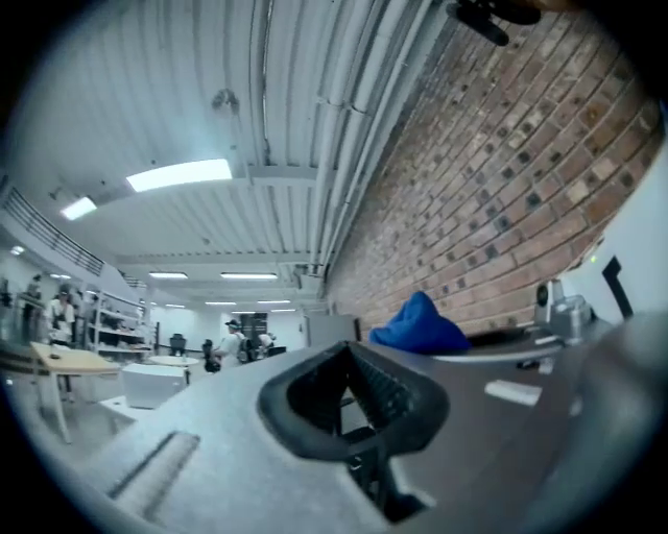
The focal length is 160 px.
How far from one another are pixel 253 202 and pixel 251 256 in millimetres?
1414

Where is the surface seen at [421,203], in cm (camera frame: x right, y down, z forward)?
(42.5, -31.4, 73.9)

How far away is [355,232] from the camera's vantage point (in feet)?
5.736

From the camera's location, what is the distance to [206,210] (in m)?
1.664

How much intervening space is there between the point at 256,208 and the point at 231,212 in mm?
378

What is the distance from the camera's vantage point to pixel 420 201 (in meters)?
0.746

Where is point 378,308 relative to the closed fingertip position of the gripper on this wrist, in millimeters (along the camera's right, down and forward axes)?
(301, 307, 1109)

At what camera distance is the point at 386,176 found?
1045 millimetres

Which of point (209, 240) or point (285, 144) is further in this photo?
point (209, 240)

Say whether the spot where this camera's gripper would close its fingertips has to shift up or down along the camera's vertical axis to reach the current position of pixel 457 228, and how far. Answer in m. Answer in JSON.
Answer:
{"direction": "up", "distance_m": 0.196}

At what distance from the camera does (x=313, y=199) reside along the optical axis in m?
1.883

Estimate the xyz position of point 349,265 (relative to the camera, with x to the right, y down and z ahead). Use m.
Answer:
(0.117, 0.022, 1.995)

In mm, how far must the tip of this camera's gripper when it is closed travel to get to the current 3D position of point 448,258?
678

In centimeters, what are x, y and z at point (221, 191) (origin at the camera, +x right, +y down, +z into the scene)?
(-138.3, -84.9, 148.0)

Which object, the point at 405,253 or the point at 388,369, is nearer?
the point at 388,369

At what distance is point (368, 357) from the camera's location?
0.084 m

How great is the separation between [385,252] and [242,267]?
334.4 cm

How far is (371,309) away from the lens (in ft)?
4.408

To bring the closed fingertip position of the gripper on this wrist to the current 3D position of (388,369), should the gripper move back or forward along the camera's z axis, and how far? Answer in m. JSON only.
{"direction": "back", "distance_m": 0.040}

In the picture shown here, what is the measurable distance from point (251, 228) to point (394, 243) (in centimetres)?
215.9

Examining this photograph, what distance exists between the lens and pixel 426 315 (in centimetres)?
10.5

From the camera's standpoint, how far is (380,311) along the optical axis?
117.6 cm

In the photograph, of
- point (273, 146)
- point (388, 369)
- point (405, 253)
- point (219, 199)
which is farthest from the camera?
point (219, 199)

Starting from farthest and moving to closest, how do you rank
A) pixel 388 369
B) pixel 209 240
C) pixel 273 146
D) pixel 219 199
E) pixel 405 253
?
pixel 209 240 → pixel 219 199 → pixel 273 146 → pixel 405 253 → pixel 388 369

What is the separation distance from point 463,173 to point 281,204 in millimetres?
1920

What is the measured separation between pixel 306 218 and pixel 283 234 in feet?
1.802

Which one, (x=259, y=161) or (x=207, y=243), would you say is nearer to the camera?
(x=259, y=161)
